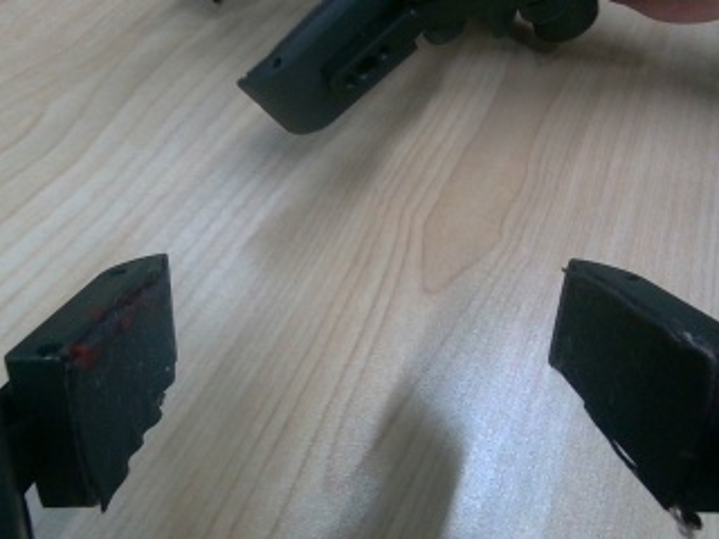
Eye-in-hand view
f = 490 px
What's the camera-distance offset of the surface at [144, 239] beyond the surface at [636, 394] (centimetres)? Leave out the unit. 4.9
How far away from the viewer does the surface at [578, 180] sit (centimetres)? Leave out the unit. 17.8
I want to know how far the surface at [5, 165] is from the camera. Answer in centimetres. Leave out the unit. 13.3
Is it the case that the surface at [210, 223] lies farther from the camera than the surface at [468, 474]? Yes.
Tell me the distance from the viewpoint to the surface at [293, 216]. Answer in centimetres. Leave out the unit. 14.5
